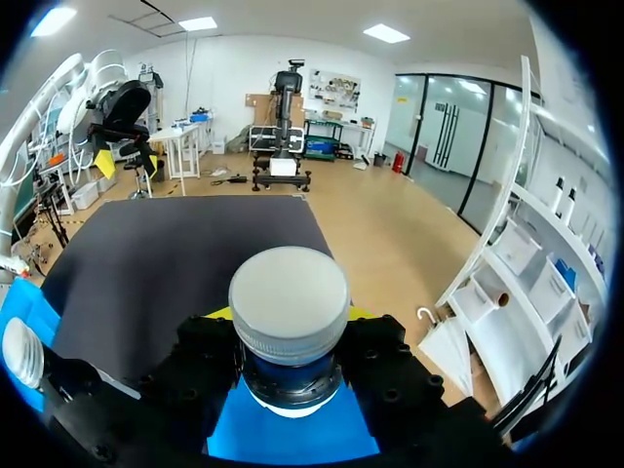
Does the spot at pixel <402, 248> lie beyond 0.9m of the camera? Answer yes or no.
Yes
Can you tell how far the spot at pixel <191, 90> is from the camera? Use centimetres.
About 291.9cm
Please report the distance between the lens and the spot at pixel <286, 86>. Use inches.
About 73.2in
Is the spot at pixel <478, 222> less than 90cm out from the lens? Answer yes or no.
No
